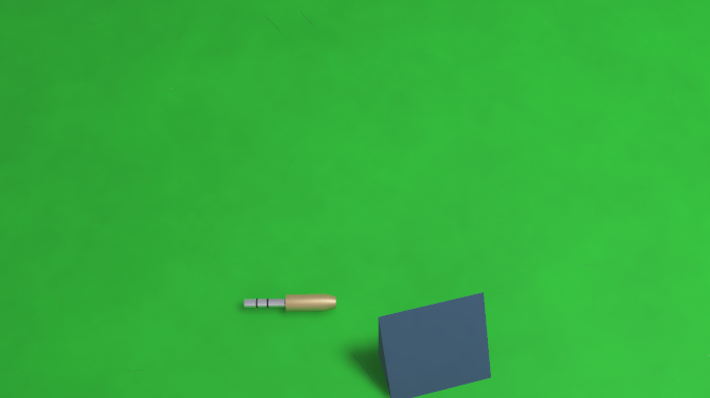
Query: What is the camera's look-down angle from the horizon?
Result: 57°.
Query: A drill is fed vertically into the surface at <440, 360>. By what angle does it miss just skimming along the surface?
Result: 33°.
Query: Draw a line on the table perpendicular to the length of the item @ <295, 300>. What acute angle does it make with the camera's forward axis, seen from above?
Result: 0°.
